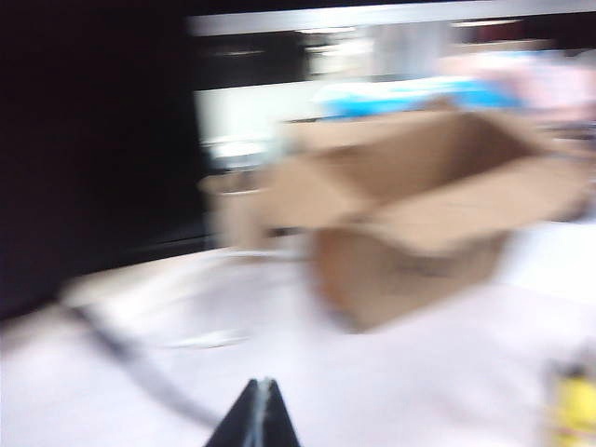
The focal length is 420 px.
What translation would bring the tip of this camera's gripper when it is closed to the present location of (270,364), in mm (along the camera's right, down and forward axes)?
(-19, 75, 246)

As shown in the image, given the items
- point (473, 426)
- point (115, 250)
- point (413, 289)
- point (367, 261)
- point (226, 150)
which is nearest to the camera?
point (473, 426)

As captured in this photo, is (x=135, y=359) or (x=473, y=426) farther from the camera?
(x=135, y=359)

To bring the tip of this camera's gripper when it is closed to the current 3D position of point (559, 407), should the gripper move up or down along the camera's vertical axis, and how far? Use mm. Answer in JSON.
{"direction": "down", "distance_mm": 71}

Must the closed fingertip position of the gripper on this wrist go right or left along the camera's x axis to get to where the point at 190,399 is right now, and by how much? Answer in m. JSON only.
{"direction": "left", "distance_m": 0.076}

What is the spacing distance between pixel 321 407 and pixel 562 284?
0.920 feet

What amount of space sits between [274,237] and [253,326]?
17.4cm

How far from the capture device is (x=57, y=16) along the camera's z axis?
319mm

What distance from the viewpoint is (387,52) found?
2.016 feet

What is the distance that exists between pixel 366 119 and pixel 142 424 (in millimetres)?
330

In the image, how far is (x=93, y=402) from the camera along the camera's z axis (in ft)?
1.030

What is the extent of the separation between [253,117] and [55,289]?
35.4cm

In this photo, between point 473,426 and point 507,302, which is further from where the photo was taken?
point 507,302

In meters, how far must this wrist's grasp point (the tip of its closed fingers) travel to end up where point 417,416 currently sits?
0.233

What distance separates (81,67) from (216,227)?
0.671 feet

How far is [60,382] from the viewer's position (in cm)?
33.4

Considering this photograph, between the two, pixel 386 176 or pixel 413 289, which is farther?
pixel 386 176

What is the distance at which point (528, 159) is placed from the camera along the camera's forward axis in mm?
350

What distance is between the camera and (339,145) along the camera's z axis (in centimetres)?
38.4

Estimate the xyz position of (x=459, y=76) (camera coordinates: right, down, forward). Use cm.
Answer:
(21.2, -20.4, 58.7)

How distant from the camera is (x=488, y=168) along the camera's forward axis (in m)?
0.416

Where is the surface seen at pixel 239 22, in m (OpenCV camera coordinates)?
(-0.069, -0.211, 0.443)

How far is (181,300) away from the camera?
428 mm

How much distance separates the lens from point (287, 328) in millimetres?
380

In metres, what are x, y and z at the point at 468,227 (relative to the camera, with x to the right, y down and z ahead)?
(0.105, 0.002, 0.273)

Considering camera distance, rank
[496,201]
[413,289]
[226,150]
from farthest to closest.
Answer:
[226,150], [413,289], [496,201]

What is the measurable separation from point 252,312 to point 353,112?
0.248 m
